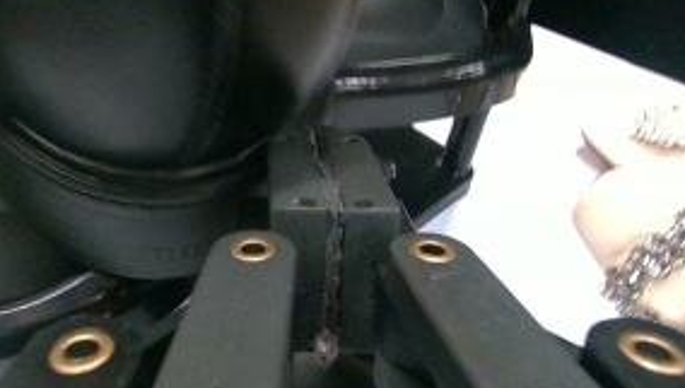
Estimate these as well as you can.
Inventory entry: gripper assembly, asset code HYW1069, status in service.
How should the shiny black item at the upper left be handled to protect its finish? Grip gently and avoid scuffing it.
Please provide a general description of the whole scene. The dark arms of a gripper, fitted with brass-coloured rings, extend into the view from the bottom. Glossy black items fill the upper left and centre, resting close to the gripper. On the right, a pale beige item with sparkling silver decoration lies against a bright white surface.
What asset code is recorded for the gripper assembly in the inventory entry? The recorded asset code is HYW1069.
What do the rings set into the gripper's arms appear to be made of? The rings appear to be made of brass or a similar gold-coloured metal.
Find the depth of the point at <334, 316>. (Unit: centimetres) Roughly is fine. 9 cm
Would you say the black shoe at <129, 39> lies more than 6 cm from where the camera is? Yes
